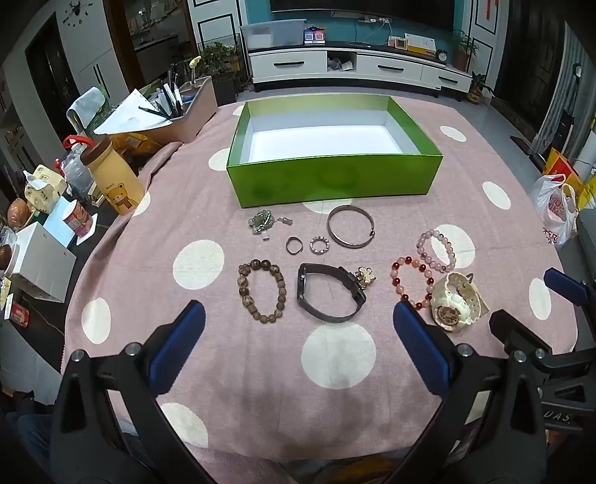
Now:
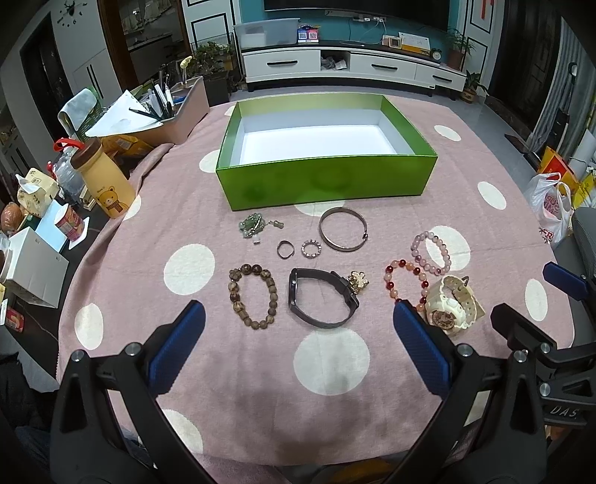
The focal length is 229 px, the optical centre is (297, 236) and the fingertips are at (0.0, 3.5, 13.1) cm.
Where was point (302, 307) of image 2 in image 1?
[310, 301]
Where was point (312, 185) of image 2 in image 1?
[320, 183]
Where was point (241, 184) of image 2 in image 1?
[251, 182]
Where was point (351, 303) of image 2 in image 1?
[359, 299]
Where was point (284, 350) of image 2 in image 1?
[292, 343]
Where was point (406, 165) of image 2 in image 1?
[412, 164]
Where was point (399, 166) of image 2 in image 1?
[405, 165]
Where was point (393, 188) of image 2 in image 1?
[399, 187]
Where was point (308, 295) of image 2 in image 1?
[316, 290]
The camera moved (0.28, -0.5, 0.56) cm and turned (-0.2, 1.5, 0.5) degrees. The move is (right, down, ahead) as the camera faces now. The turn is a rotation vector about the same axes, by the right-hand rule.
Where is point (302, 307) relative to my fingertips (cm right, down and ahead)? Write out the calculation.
In image 1: (310, 301)
Lens distortion: small
Without the rotation = (310, 301) rotated by (0.2, -1.5, -0.5) degrees = (305, 300)
Disparity in y = 300 − 307 = -7 px, too small to triangulate
Depth by eye ≈ 22.7 cm
Right of the camera ≈ 0.5 cm
Down from the camera ≈ 7.3 cm
Offset = (right, down, depth) − fingertips = (0.5, 7.3, 22.7) − (0.0, 3.5, 13.1) = (0.5, 3.8, 9.6) cm
Between the fingers? no
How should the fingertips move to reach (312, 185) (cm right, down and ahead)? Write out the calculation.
In image 1: (320, 183)
Lens distortion: small
Without the rotation = (320, 183) rotated by (0.2, -1.5, -0.5) degrees = (314, 182)
Disparity in y = 182 − 185 = -3 px, too small to triangulate
Depth by eye ≈ 27.6 cm
Right of the camera = (x − centre x) × depth / focal length = (312 − 297) × 27.6 / 229 = 1.8 cm
Down from the camera = (y − centre y) × depth / focal length = (185 − 236) × 27.6 / 229 = -6.1 cm
Offset = (right, down, depth) − fingertips = (1.8, -6.1, 27.6) − (0.0, 3.5, 13.1) = (1.8, -9.6, 14.5) cm
Between the fingers? no
